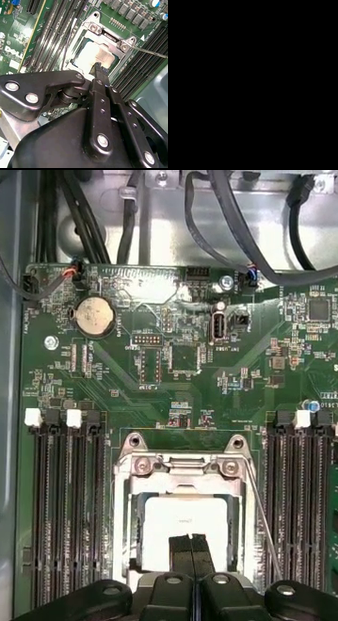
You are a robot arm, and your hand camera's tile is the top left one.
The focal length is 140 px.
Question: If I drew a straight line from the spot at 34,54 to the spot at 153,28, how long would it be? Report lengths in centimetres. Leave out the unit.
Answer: 15.6

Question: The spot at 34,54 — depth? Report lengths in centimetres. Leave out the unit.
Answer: 18.7

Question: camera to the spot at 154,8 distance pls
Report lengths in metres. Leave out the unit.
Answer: 0.156

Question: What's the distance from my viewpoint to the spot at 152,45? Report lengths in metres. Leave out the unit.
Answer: 0.177

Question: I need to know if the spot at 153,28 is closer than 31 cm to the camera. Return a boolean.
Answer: True

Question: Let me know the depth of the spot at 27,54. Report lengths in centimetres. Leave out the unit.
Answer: 16.9

